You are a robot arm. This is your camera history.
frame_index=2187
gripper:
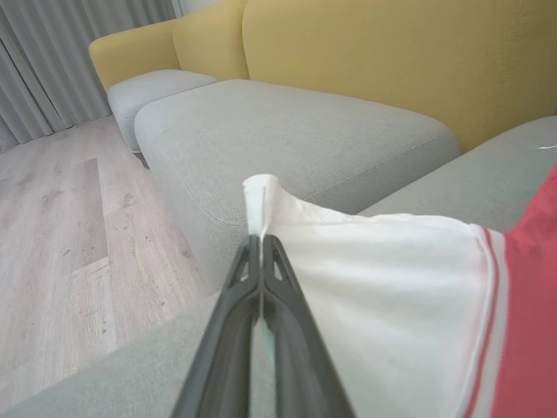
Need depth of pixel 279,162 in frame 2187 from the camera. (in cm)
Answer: 51.8 cm
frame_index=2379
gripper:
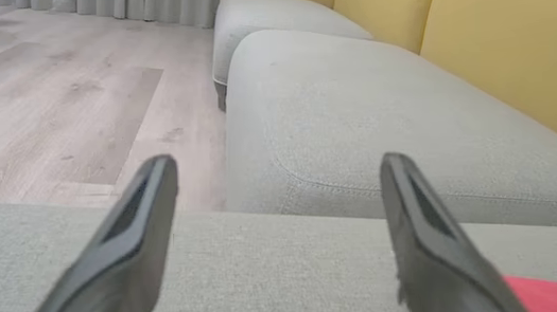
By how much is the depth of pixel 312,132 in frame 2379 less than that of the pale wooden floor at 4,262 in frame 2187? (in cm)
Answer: 26.7 cm
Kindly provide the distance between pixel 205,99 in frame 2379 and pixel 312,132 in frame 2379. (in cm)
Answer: 132.7 cm
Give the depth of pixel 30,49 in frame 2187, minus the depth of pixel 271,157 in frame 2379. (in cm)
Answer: 166.1 cm
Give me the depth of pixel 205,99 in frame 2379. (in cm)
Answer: 200.2 cm
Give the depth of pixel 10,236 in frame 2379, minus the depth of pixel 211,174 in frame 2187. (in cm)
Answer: -16.6 cm
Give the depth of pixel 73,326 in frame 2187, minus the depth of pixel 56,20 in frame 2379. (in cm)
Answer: -241.4 cm
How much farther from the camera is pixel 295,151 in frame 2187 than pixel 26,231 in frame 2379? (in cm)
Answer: 15.4 cm
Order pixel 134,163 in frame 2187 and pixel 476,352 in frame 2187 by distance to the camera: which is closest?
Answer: pixel 476,352 in frame 2187
